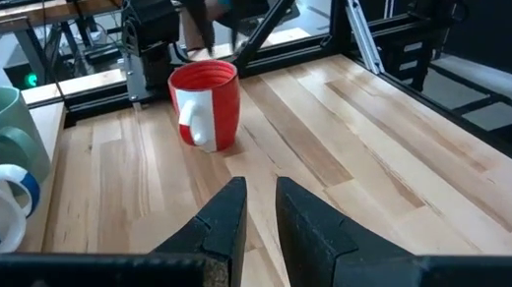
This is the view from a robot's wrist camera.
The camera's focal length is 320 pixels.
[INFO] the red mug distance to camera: 38.1 centimeters
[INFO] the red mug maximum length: 12.2 centimeters
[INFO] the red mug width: 8.1 centimeters
